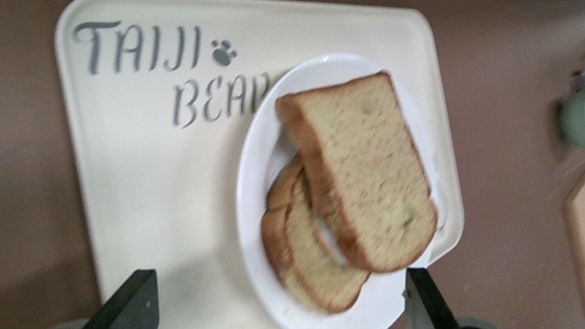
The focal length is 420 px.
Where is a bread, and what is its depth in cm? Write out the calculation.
Position in the image: (347, 129)
Opposite edges: (331, 86), (398, 268)
Apparent size = sqrt((398 - 331)**2 + (268 - 86)**2) = 194 px
Physical size ~ 13.7 cm
Depth = focal length * physical size / apparent size = 420 * 13.7 / 194 = 29.7 cm
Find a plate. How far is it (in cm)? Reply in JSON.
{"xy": [268, 148], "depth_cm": 29.4}
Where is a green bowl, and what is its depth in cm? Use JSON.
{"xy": [583, 118], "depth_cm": 74.5}
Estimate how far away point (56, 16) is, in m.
0.233
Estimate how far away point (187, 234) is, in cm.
26.9
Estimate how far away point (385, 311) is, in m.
0.343
